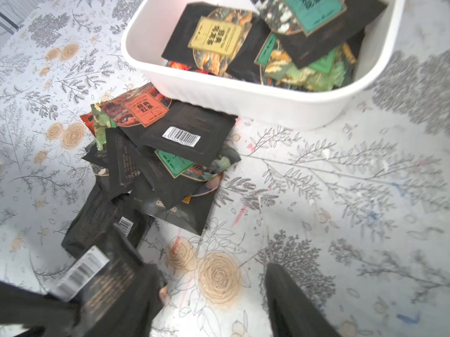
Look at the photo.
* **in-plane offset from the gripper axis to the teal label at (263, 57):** right by 4.8 cm and up by 9.0 cm
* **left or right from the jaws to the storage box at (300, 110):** right
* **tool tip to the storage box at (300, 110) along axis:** 9.3 cm
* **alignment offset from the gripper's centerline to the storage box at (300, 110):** right by 6.8 cm and up by 5.5 cm
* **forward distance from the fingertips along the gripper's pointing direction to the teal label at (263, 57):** 14.9 cm
